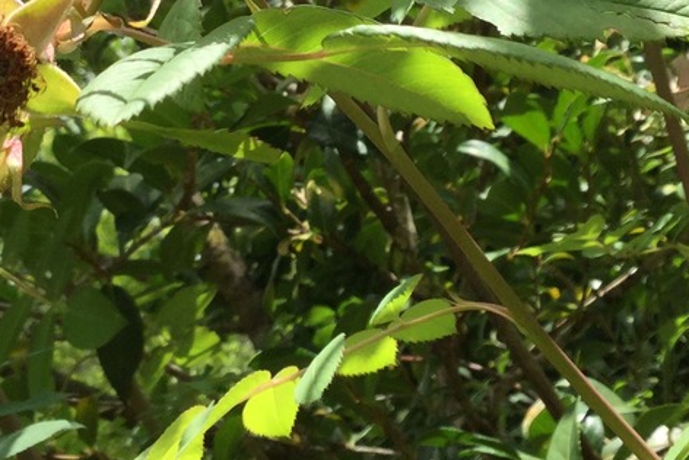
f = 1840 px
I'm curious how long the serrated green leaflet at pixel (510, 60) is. 4.7 centimetres.
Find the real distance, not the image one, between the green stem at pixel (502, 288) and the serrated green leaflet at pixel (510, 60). 7.5 centimetres.
